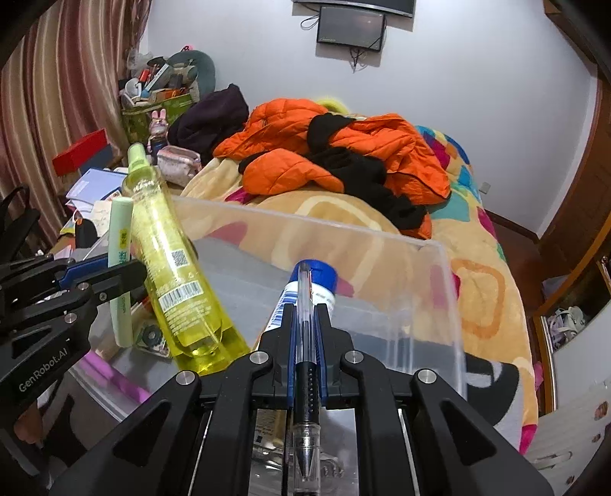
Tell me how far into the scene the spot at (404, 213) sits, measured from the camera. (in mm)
about 474 mm
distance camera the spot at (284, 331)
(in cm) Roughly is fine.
about 10 cm
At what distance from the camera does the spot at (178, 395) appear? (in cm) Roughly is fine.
about 6 cm
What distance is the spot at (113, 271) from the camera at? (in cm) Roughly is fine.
about 10 cm
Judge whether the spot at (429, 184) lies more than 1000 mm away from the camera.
no
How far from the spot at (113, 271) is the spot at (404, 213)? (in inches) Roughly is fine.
about 20 in
